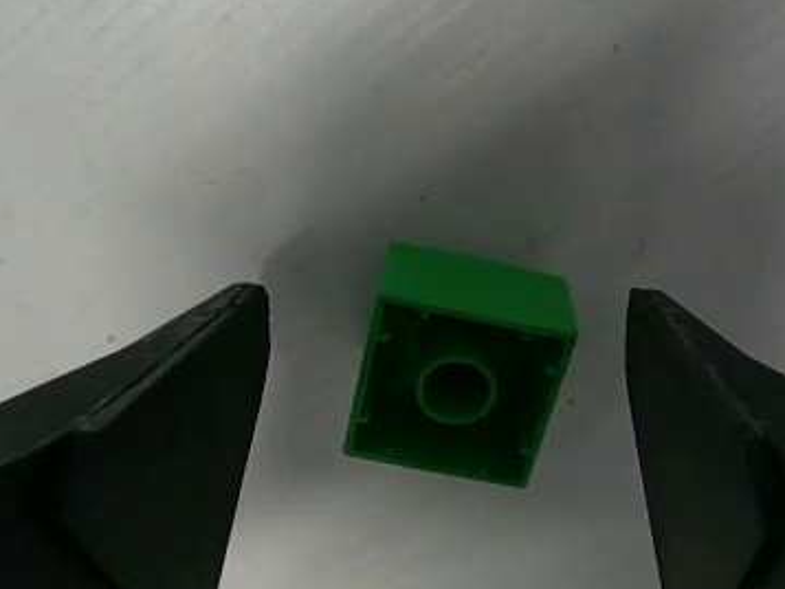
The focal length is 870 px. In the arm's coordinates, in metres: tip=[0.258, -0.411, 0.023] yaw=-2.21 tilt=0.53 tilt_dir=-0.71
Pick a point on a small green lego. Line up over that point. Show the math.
Small green lego: pixel (473, 335)
Where the gripper would land: (442, 307)
Offset right in the picture ≈ 0.005 m
Offset up in the picture ≈ 0.000 m
Picture right, in the arm's axes = (cos(yaw), sin(yaw)) = (cos(-2.21), sin(-2.21)) = (-0.597, -0.803)
Picture up, in the arm's axes = (-sin(yaw), cos(yaw)) = (0.803, -0.597)
Move = offset right × picture right + offset up × picture up = 0.005 × (-0.597, -0.803) + 0.000 × (0.803, -0.597) = (-0.003, -0.004) m
Target = tip + move = (0.258, -0.411) + (-0.003, -0.004) = (0.255, -0.415) m
Distance to move = √((-0.003)² + (-0.004)²) = 0.005 m
Lined up to begin with (within 0.02 m)? 0.005 < 0.02, so yes
